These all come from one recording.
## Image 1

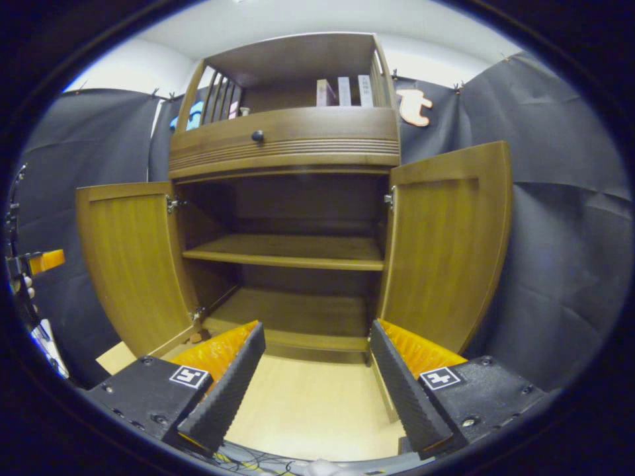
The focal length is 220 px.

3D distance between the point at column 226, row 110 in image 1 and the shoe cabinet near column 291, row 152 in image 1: 527 mm
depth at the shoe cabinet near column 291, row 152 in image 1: 388 mm
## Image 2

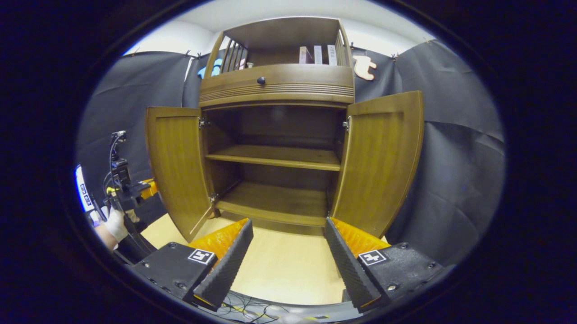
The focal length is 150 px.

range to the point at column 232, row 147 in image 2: 683 mm
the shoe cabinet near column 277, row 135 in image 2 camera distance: 775 mm
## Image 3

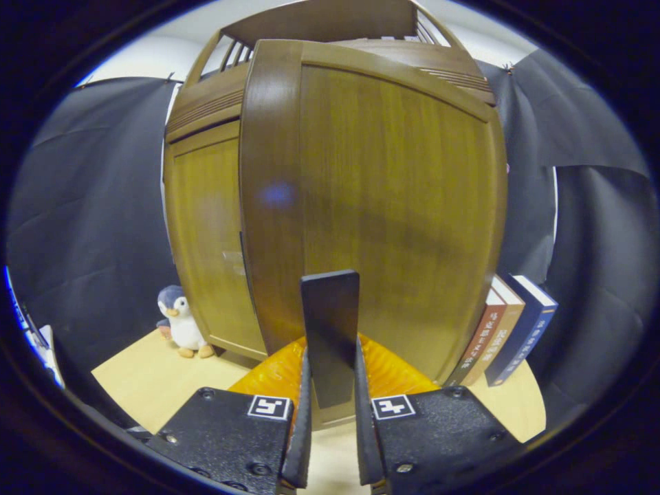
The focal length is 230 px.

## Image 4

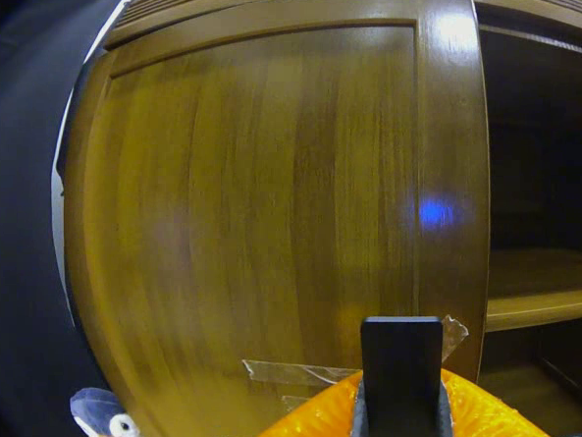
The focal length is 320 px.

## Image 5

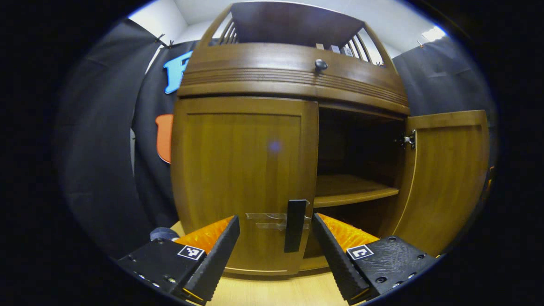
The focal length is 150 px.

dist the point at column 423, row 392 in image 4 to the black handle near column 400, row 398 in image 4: 10 mm
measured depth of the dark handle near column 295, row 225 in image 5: 232 mm
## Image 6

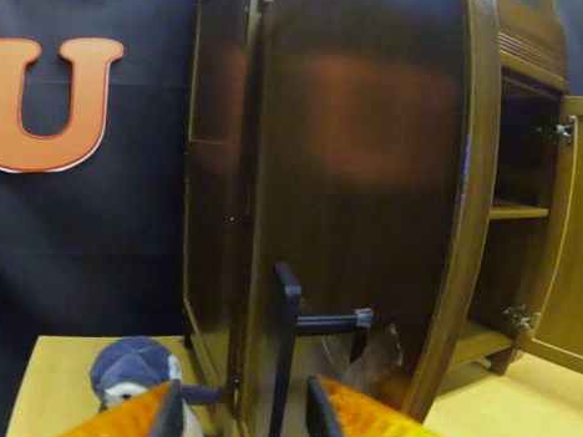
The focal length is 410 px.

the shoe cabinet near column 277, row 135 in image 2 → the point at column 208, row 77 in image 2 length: 501 mm
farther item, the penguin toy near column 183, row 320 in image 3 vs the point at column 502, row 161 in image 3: The penguin toy near column 183, row 320 in image 3
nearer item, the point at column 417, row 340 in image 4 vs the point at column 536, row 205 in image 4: The point at column 417, row 340 in image 4
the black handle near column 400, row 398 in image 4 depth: 99 mm
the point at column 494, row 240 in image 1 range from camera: 131 mm
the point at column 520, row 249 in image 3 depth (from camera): 649 mm
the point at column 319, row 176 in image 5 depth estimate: 475 mm
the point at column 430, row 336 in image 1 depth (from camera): 219 mm
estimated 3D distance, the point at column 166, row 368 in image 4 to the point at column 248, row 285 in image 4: 95 mm
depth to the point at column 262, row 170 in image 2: 872 mm
